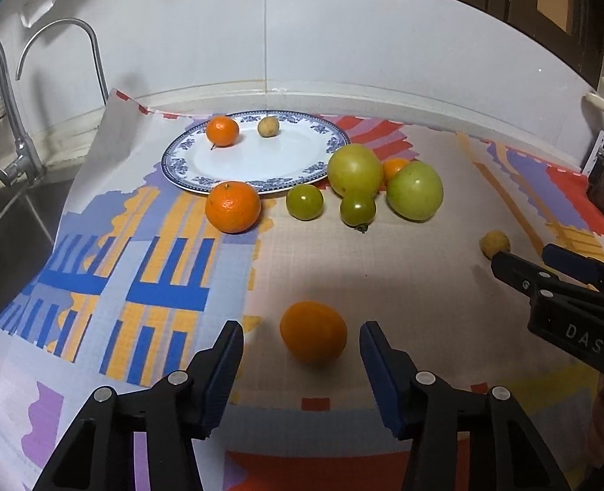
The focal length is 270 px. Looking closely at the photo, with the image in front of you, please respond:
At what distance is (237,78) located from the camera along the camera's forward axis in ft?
1.129

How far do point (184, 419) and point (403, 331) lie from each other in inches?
5.15

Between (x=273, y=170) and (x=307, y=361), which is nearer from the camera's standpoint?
(x=307, y=361)

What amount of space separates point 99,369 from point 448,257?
0.261 meters

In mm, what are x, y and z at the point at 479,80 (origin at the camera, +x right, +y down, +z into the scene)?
(286, -271, 305)

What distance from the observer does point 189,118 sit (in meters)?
0.364

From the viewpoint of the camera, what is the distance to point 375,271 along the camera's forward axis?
7.10 inches

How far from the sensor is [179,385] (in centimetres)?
6.7

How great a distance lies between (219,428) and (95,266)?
0.535 feet

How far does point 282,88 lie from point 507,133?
40.2 cm

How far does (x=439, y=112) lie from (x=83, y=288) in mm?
498

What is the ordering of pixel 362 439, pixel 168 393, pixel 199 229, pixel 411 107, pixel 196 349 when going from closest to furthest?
1. pixel 168 393
2. pixel 362 439
3. pixel 196 349
4. pixel 199 229
5. pixel 411 107

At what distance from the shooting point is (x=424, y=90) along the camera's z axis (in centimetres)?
33.9

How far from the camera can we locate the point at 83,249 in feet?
0.607

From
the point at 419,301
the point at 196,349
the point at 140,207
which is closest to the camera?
the point at 196,349

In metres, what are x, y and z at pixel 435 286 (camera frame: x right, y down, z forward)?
(0.095, 0.028, 0.173)

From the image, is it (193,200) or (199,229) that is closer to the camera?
(199,229)

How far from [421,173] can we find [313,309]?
14.3 cm

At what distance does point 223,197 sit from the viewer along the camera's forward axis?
18.4cm

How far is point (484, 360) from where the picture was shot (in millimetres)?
131

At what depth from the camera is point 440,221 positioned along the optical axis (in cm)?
22.3

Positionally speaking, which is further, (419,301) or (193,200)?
(193,200)

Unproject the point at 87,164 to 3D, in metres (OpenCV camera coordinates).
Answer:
(-0.279, -0.110, 0.258)
